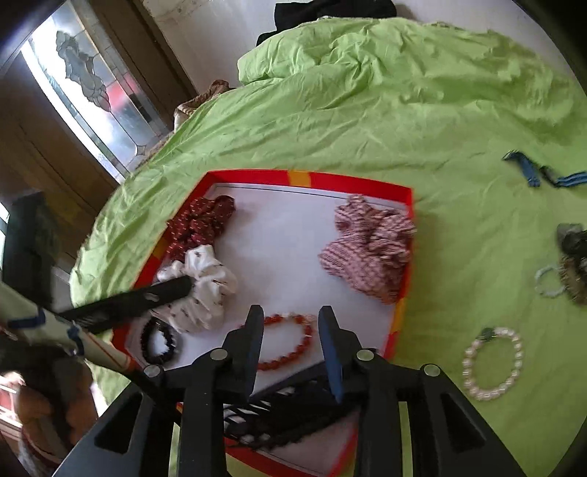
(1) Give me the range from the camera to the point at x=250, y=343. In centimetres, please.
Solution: 8.8 cm.
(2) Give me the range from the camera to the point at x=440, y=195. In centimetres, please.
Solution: 20.0 cm.
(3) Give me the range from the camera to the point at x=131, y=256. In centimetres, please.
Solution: 28.4 cm.
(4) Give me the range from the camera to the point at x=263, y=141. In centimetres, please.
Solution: 34.1 cm.
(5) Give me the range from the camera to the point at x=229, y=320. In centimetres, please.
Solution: 19.1 cm.
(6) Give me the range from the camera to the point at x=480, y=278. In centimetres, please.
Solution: 14.7 cm.
